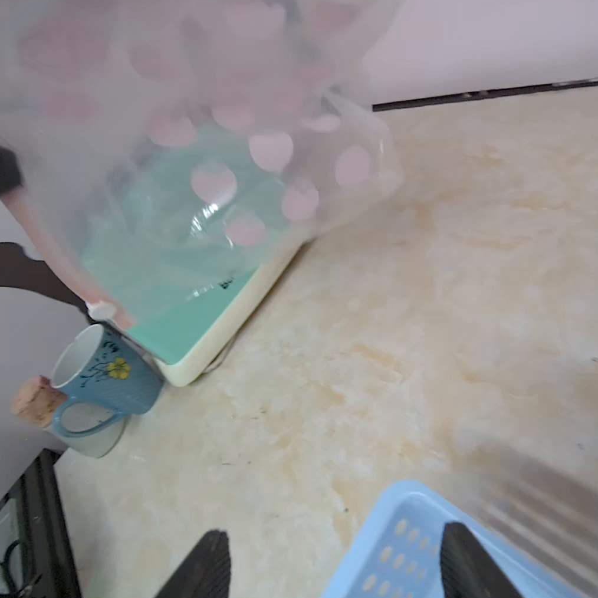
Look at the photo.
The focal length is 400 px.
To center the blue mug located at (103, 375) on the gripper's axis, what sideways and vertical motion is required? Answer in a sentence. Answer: Shift 10.6 in to the left and 6.5 in down.
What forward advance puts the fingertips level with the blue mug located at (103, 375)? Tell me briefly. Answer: 12.6 in more.
